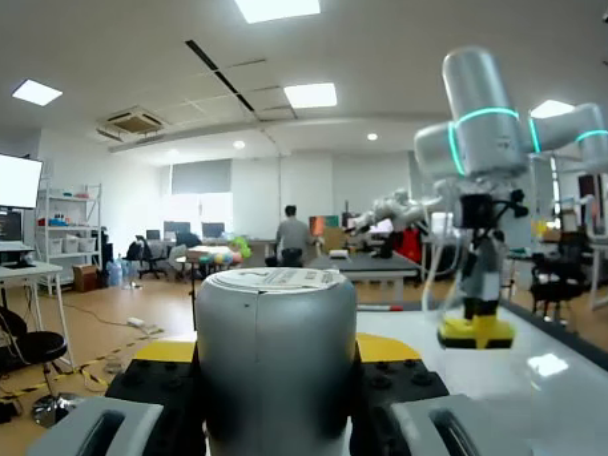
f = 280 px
Prompt: Where along the depth axis is the probe at (276, 379), counting from the camera?
Response: 0.2 feet

Prompt: In terms of depth, which comes first from the camera: the spot at (136, 32) or the spot at (212, 198)?
Response: the spot at (136, 32)

Prompt: Give me the depth of the spot at (158, 204).
Response: 18.2 feet

